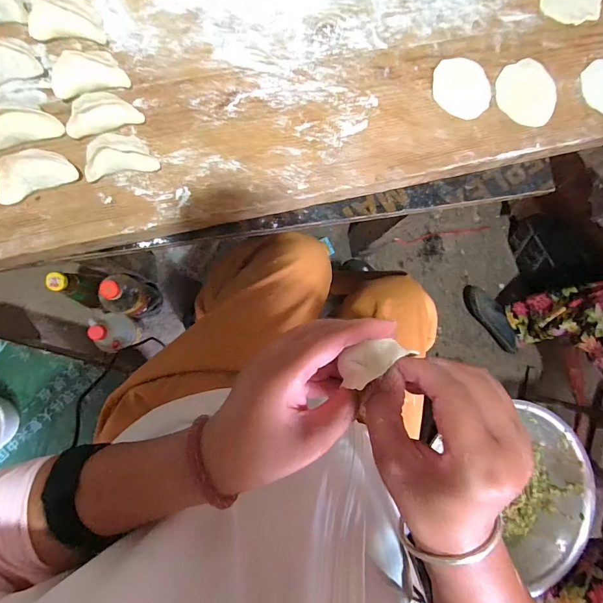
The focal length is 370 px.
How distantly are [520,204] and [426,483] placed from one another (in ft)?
3.525

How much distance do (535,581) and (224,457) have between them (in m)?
0.798

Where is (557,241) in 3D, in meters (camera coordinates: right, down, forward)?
(0.653, -0.152, 0.954)

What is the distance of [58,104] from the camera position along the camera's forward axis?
0.356m

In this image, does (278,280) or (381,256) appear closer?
(278,280)

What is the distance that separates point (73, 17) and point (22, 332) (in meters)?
0.769

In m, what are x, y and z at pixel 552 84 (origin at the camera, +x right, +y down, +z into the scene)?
(0.293, -0.253, 0.438)

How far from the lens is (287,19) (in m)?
0.401

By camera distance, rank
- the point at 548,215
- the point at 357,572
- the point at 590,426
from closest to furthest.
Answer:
the point at 357,572, the point at 548,215, the point at 590,426

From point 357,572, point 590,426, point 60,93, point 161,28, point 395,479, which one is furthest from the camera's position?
point 590,426

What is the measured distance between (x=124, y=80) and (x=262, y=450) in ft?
1.205

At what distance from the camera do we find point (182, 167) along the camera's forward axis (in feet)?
1.214

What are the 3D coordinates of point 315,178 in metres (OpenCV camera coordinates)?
(0.014, -0.129, 0.387)

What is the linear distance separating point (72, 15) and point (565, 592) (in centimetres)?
110.6

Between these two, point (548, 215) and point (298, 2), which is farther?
point (548, 215)

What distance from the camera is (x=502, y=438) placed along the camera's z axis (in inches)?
7.51

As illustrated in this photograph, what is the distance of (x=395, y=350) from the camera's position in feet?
0.759

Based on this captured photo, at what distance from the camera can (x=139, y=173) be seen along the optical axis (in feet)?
1.195

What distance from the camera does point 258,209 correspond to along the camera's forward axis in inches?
14.93

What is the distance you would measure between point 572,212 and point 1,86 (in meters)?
1.044

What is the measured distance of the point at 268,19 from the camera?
0.398m

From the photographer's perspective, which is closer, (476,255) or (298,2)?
(298,2)

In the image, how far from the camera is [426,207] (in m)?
0.440
